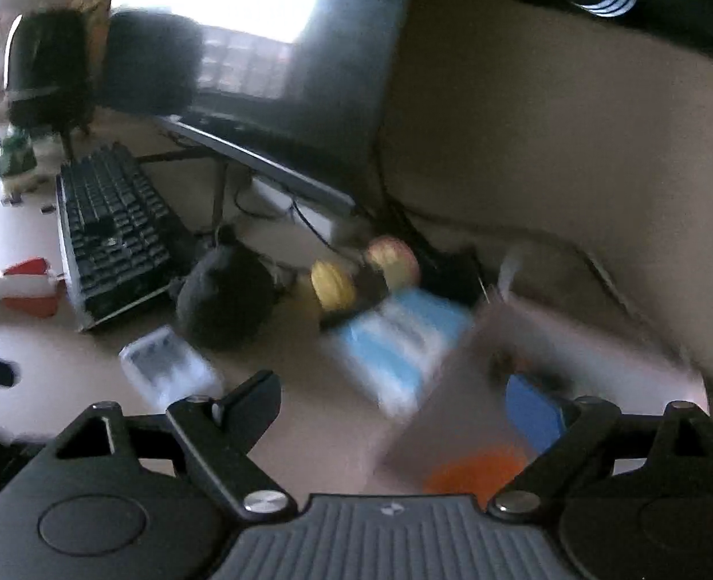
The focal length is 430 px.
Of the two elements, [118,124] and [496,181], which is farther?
[118,124]

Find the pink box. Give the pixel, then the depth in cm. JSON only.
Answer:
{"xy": [558, 341], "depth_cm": 30.2}

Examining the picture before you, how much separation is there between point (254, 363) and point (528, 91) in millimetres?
336

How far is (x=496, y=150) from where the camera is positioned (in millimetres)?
385

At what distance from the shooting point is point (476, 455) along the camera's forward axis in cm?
26.4

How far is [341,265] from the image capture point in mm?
456

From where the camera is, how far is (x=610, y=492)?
52 millimetres

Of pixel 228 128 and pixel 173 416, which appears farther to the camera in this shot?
pixel 228 128

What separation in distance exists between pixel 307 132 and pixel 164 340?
217mm

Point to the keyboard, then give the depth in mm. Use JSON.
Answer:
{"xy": [111, 232], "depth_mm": 386}

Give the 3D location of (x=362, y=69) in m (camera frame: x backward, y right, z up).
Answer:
(-0.309, 0.002, 0.175)

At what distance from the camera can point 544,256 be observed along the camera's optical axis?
0.39 m

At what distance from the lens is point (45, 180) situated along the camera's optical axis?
22.37 inches

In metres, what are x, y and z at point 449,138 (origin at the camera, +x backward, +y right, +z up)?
(-0.415, 0.095, 0.156)

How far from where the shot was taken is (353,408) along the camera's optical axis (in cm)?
29.7

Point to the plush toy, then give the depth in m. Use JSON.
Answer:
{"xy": [232, 296], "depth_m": 0.303}

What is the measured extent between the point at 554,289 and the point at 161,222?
39.5 cm

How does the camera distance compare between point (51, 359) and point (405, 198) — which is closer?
point (51, 359)

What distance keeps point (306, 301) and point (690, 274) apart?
0.35 metres

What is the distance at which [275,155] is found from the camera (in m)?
0.41
